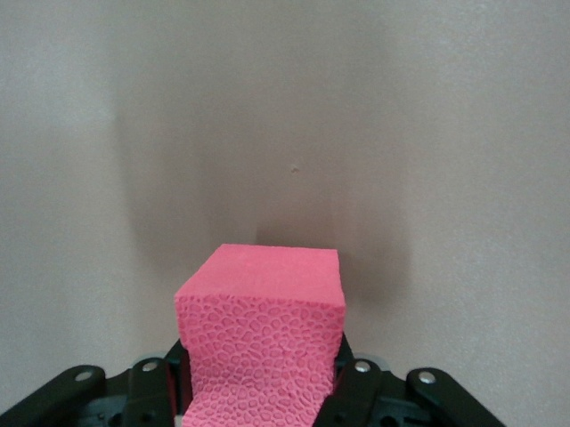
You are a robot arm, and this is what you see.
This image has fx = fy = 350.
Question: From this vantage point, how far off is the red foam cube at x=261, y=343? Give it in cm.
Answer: 12.2 centimeters.

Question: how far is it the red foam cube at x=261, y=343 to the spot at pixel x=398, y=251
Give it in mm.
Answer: 82 millimeters.

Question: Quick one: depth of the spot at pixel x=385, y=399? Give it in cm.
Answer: 10.4 centimeters.

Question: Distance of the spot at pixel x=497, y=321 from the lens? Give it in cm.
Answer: 15.7 centimeters.

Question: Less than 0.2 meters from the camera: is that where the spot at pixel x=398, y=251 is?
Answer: Yes.

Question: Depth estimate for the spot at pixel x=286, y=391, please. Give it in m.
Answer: 0.124 meters.

